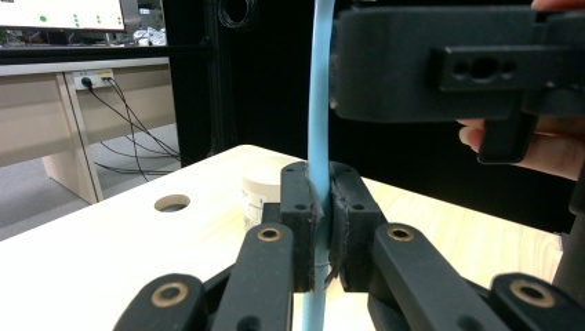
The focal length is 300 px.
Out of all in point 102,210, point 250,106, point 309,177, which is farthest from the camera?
point 250,106

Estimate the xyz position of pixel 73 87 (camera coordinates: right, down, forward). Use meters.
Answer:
(-0.957, -0.343, 1.300)

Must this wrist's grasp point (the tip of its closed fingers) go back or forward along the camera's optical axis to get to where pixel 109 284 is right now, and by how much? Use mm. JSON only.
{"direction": "forward", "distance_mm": 177}

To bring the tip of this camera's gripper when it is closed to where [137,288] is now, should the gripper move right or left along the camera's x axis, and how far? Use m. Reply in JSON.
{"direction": "left", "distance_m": 0.160}

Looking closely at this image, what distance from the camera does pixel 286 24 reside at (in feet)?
3.48

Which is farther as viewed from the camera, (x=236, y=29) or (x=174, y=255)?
(x=236, y=29)

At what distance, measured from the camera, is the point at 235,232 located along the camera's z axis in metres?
0.37

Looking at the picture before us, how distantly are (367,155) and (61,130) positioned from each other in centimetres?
131.9

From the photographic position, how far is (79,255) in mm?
325

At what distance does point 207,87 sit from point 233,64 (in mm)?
171

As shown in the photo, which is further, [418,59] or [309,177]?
[309,177]

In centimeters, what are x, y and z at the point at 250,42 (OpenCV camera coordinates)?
(-16.7, -49.2, 118.8)

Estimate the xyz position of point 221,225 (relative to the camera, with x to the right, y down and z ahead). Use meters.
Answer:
(-0.091, 0.077, 0.385)

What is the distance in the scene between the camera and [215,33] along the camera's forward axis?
1.21m

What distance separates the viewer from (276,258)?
63 millimetres

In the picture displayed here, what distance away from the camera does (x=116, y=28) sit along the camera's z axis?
1620mm

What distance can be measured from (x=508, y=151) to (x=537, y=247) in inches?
13.35

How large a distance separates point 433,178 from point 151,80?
56.21 inches

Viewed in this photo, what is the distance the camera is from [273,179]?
0.29m

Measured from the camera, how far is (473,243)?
1.214 ft

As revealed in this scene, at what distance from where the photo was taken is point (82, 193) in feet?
5.11

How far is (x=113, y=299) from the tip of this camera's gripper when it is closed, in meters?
0.26

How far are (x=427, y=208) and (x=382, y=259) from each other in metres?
0.41

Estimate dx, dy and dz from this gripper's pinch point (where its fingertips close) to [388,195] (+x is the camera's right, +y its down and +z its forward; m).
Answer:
(0.140, 0.039, 0.355)

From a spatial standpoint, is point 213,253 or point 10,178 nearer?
point 213,253

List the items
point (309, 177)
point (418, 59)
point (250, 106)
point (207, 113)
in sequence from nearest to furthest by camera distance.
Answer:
1. point (418, 59)
2. point (309, 177)
3. point (250, 106)
4. point (207, 113)

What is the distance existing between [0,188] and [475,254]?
2.24m
